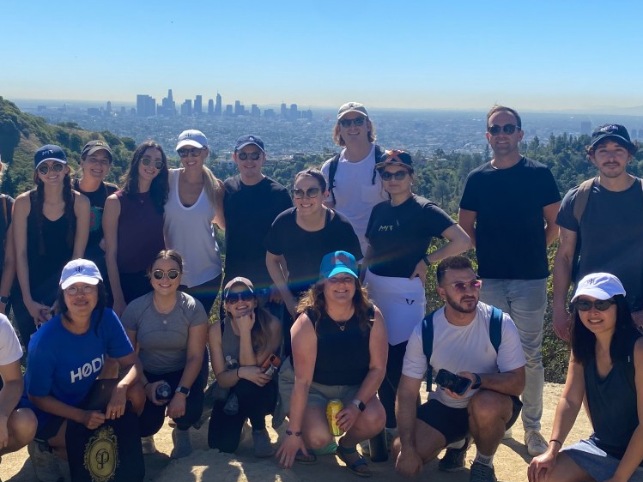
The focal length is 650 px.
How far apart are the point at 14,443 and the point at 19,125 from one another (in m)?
67.3

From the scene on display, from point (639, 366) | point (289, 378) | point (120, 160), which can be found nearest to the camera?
point (639, 366)

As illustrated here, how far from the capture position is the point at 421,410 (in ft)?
16.2

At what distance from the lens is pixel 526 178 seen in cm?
542

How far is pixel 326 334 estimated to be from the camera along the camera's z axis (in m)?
4.87

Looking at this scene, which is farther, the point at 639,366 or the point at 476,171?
the point at 476,171

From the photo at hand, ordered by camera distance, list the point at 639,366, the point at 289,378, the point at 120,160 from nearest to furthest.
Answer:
1. the point at 639,366
2. the point at 289,378
3. the point at 120,160

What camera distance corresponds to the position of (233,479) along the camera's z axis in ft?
14.8

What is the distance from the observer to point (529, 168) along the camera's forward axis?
547 cm

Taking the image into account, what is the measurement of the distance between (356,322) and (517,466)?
6.10ft

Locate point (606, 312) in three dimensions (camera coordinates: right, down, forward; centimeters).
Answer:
(170, 42, 409)

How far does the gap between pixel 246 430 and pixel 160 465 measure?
0.81 metres

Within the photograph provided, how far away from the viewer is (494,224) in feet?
17.9

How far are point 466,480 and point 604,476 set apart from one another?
1.06m

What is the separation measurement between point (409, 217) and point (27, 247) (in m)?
3.18

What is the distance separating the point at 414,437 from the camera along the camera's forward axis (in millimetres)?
4816

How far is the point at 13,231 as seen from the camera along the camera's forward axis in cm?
530

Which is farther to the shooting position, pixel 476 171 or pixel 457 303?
pixel 476 171

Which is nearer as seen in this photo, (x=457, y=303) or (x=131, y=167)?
(x=457, y=303)

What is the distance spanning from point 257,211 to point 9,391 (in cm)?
245

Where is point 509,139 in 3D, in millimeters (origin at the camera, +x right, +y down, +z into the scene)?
(1546, -852, 5444)

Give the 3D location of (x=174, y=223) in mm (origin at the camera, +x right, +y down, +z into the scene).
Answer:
(-1324, -162, 5740)

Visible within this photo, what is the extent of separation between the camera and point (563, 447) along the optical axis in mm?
5486
